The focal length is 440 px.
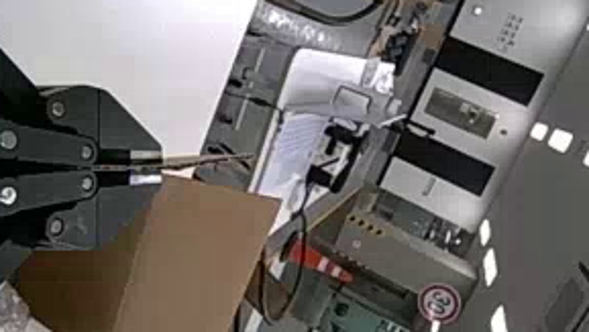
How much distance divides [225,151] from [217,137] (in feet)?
0.392

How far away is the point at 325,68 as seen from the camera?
119.9 centimetres

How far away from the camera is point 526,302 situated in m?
4.809

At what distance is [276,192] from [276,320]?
1044 mm

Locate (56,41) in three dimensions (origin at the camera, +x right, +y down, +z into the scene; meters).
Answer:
(-0.165, -0.087, 0.323)

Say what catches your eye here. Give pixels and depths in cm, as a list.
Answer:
- orange cone (320,259): 493.2 cm
- round sign (439,302): 470.4 cm

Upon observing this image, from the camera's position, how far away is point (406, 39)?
5.140 m

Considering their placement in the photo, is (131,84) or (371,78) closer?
(131,84)

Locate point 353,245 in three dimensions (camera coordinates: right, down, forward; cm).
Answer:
(113.9, 151.5, 833.4)

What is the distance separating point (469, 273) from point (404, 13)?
5131mm

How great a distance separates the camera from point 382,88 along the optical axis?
1.850 metres

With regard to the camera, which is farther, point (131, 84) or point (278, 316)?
point (278, 316)

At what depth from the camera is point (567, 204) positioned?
501.6cm

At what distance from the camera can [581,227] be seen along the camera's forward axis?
168.62 inches

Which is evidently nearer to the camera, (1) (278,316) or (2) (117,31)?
(2) (117,31)

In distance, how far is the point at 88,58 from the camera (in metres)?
0.351

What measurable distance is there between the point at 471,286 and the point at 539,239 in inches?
99.04

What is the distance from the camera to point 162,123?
46.5cm
